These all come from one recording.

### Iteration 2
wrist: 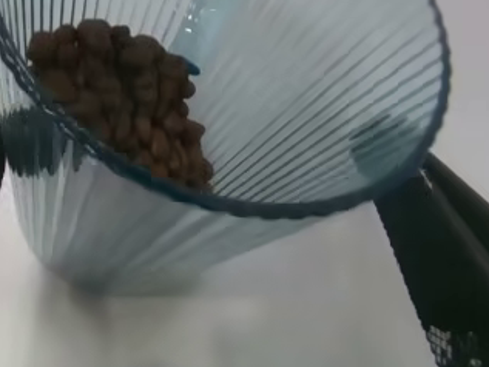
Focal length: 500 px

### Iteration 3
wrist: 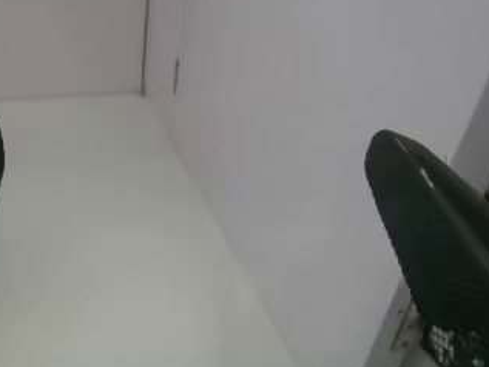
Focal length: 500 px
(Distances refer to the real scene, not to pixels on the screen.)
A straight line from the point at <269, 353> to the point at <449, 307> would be 32.4 centimeters long.
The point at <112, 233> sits 47.9 centimeters from the camera.
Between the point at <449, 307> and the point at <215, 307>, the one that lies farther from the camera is the point at <215, 307>.
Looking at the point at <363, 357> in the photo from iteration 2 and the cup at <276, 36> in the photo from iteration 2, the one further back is the point at <363, 357> in the photo from iteration 2.
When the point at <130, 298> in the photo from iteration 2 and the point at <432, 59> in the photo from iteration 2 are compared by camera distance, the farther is the point at <130, 298> in the photo from iteration 2.
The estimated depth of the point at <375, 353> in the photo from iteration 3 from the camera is 33.3 centimeters.
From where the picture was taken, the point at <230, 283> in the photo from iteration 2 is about 18.1 centimeters away.
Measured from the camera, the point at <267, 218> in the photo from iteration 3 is 43.1 centimeters away.
